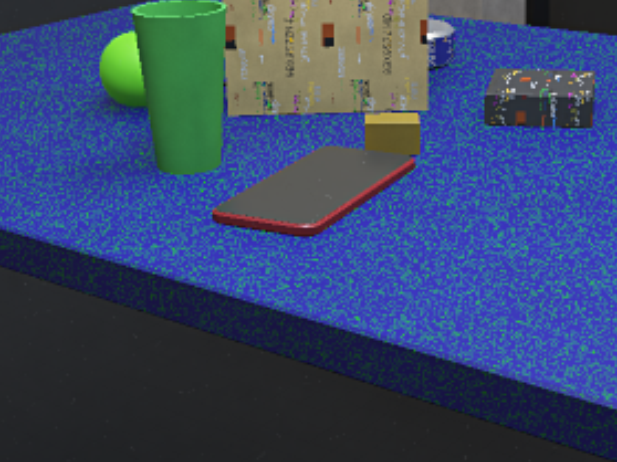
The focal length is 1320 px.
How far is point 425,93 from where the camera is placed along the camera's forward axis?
1071mm

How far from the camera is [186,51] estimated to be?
35.40 inches

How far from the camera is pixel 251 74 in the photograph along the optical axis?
3.500ft

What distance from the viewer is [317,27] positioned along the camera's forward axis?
1.053 metres

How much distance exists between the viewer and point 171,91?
91.1cm

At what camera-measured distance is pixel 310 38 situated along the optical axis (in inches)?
41.58

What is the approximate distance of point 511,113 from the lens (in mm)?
1021

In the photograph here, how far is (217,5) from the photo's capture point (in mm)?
933

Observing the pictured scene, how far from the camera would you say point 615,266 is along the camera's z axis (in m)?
0.749
